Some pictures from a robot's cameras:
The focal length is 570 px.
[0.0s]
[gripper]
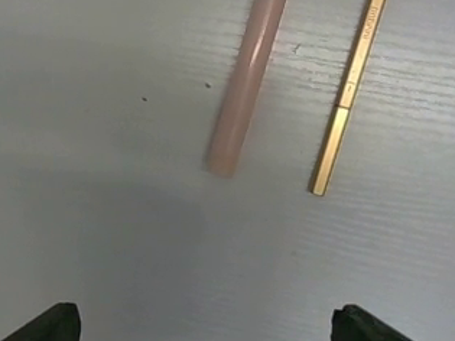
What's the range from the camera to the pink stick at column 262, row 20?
The z-distance from the camera to the pink stick at column 262, row 20 is 249 mm.
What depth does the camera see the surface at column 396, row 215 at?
Measured from the camera, the surface at column 396, row 215 is 260 mm away.
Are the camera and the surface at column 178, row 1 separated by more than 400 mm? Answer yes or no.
no
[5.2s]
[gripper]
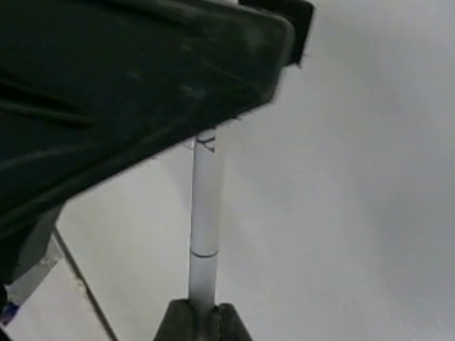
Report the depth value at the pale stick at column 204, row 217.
The pale stick at column 204, row 217 has a depth from the camera of 128 mm.
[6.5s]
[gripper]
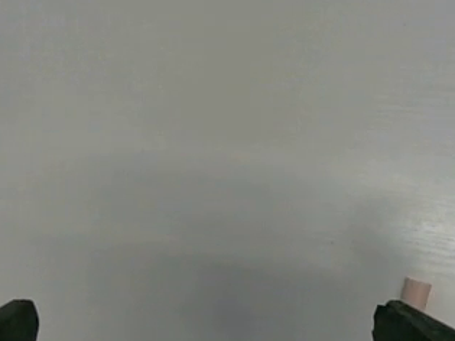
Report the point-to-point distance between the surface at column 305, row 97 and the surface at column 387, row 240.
The segment joining the surface at column 305, row 97 and the surface at column 387, row 240 has a length of 98 mm.
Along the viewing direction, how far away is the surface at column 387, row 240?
The image puts the surface at column 387, row 240 at a depth of 330 mm.
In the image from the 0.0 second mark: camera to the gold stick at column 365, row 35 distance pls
The distance between the lens and the gold stick at column 365, row 35 is 248 mm.
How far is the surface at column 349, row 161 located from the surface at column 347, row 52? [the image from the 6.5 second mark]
Between the surface at column 349, row 161 and the surface at column 347, row 52, the distance is 64 mm.
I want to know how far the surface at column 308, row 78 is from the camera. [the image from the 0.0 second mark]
The depth of the surface at column 308, row 78 is 253 mm.
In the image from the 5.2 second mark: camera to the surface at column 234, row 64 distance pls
The image puts the surface at column 234, row 64 at a depth of 89 mm.
